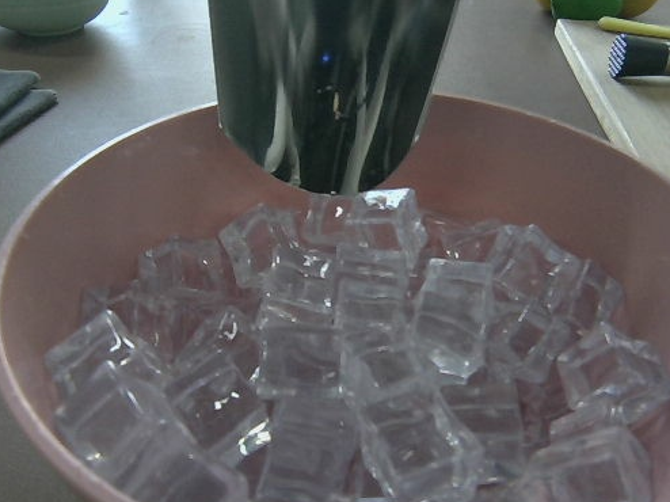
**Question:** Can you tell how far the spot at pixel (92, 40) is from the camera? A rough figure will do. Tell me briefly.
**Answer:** About 58 cm.

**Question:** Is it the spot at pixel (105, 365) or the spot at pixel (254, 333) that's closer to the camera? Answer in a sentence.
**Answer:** The spot at pixel (105, 365) is in front.

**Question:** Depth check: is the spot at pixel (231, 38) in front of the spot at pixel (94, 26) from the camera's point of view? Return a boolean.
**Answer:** True

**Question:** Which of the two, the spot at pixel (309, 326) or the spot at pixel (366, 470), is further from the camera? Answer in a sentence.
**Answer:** The spot at pixel (309, 326) is deeper.

